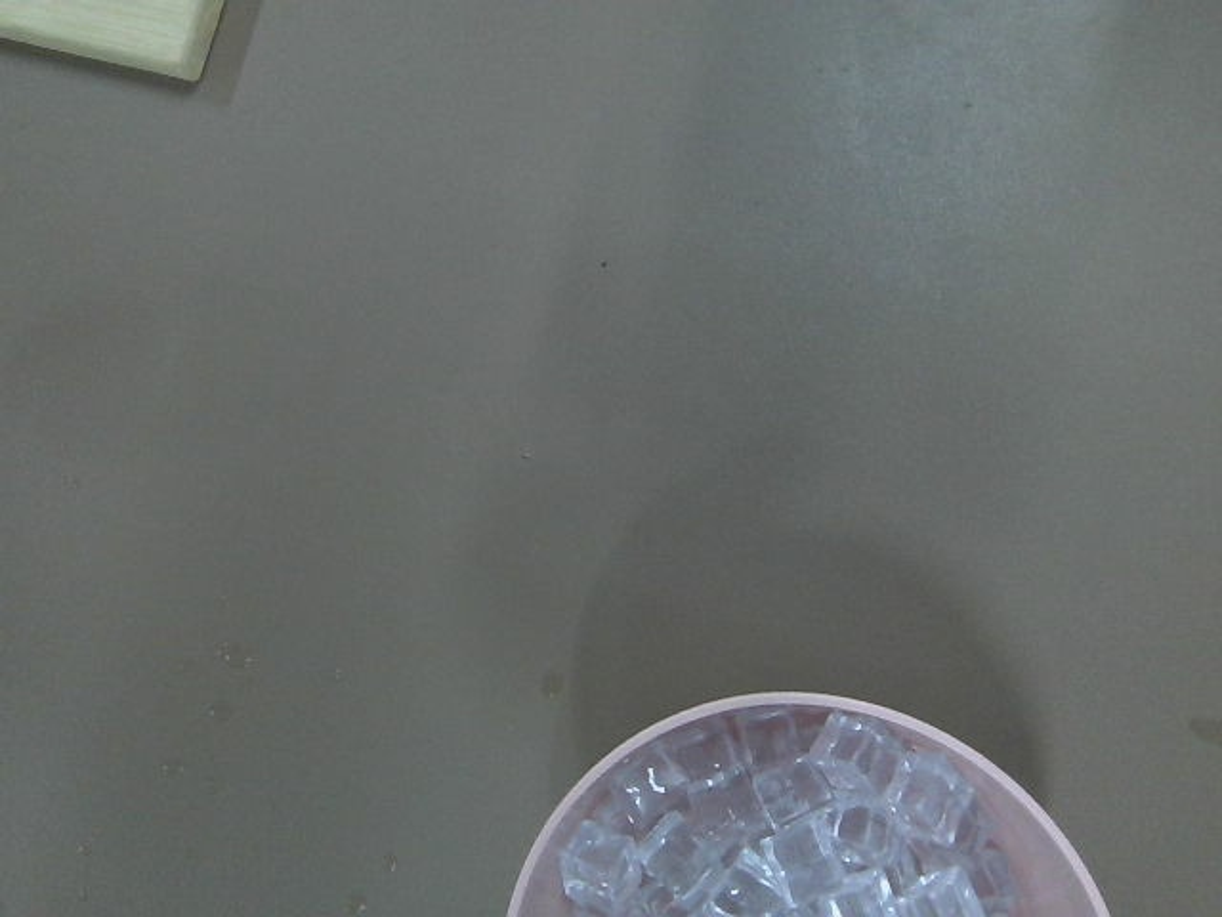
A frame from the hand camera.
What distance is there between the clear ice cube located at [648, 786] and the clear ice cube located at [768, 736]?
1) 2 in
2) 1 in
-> 1) 2 in
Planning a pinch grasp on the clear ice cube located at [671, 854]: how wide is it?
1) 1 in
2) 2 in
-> 1) 1 in
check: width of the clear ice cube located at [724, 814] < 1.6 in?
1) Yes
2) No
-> 1) Yes
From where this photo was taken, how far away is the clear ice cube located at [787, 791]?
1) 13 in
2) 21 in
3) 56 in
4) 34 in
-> 1) 13 in
